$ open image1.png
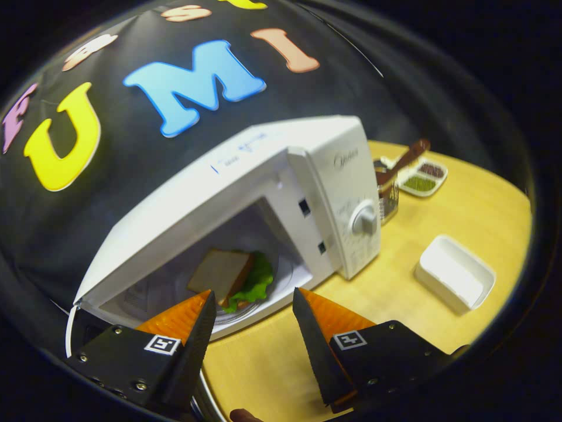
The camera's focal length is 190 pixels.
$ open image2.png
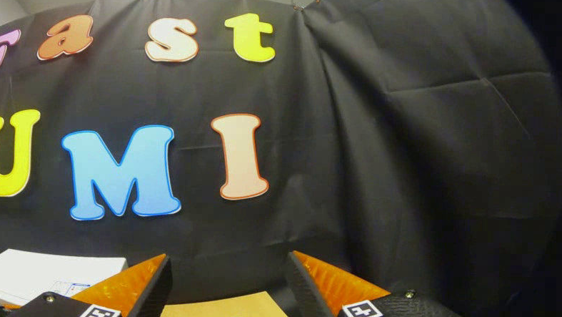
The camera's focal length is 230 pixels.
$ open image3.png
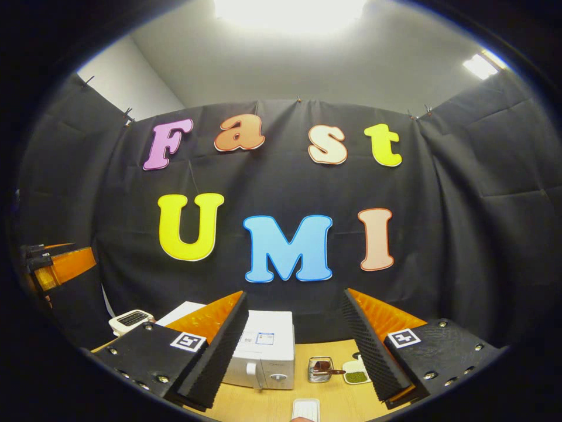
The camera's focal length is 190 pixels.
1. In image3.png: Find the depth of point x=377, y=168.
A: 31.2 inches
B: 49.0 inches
A
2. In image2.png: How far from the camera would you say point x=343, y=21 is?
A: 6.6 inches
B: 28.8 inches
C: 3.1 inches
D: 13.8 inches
B
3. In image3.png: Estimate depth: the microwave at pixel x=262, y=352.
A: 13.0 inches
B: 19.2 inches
A
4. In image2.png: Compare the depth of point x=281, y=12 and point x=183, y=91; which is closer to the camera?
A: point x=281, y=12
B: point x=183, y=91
B
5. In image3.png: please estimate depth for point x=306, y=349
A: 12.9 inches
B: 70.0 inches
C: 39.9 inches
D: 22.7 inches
D
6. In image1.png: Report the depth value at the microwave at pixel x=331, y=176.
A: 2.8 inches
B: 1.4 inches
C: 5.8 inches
C
